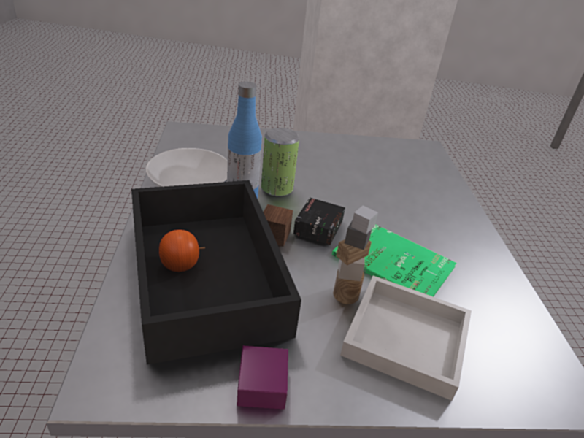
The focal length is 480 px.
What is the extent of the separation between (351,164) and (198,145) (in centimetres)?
35.0

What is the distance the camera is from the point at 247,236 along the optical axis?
83.9 cm

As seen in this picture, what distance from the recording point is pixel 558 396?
0.63 m

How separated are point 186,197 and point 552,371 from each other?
0.62 metres

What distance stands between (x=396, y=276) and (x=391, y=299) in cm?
5.1

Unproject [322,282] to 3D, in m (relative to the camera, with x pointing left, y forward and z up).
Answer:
(-0.048, 0.767, -0.101)

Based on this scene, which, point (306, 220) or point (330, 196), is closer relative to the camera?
point (306, 220)

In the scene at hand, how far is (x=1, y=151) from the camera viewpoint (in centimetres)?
234.3

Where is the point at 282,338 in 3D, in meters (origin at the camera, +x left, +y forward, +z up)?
(0.013, 0.661, -0.164)

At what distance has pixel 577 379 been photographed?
0.66 metres

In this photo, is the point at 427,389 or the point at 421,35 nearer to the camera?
the point at 427,389

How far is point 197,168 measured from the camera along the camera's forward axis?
993 mm

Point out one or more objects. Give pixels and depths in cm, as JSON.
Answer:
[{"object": "bowl", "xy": [187, 167], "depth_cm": 99.1}, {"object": "block", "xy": [263, 377], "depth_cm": 57.3}, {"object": "book", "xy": [405, 262], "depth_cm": 81.3}]

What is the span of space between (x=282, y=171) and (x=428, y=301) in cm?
36.7

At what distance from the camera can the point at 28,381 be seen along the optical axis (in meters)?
1.36

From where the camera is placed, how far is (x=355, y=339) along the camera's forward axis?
0.67m

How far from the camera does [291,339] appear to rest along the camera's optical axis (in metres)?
0.67
